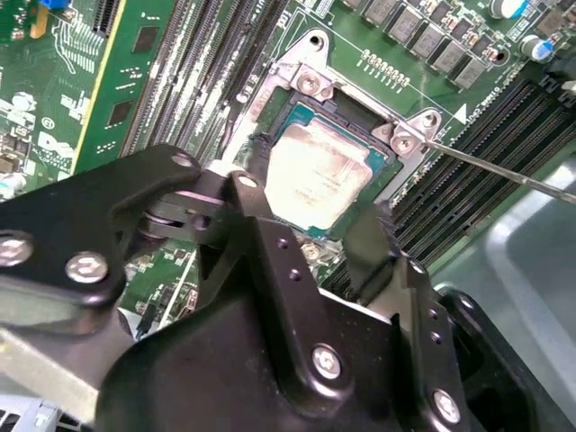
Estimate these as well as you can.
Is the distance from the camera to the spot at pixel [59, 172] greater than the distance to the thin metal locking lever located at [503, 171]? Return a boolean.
true
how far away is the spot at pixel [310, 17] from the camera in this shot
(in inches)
roughly 5.0 in
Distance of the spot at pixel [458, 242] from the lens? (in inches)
roughly 7.1 in
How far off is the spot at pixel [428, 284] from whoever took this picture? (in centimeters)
roughly 11.1 cm
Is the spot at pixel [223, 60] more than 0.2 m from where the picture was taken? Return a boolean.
false
